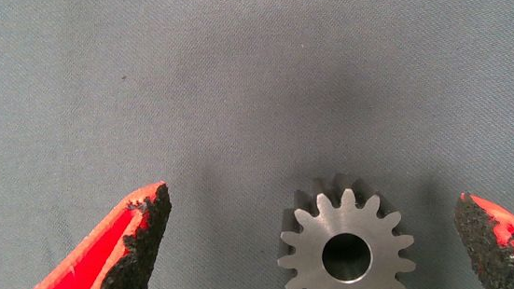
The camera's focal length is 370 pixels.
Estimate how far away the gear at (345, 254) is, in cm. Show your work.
Actual span ≈ 3.4 cm
Opposite edges: (291, 253), (401, 257)
Apparent span = √((401 − 291)² + (257 − 253)²) = 110 px
Depth = focal length × actual span / apparent span = 370 × 3.4 / 110 = 11.4 cm
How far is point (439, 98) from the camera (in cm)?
13.7
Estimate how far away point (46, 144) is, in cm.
14.1
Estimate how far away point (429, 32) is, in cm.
13.6
